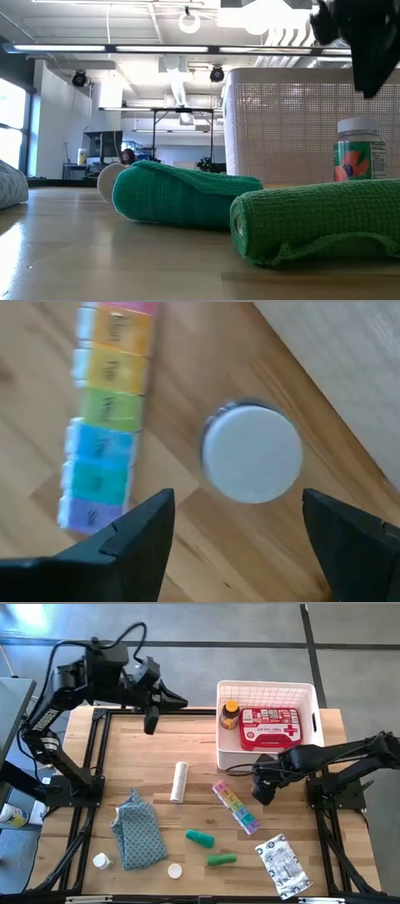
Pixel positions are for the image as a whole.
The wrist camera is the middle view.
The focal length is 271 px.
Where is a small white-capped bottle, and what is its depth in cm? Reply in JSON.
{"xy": [250, 454], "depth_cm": 14.0}
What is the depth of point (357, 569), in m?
0.071
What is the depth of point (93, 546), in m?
0.062
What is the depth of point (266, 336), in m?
0.238
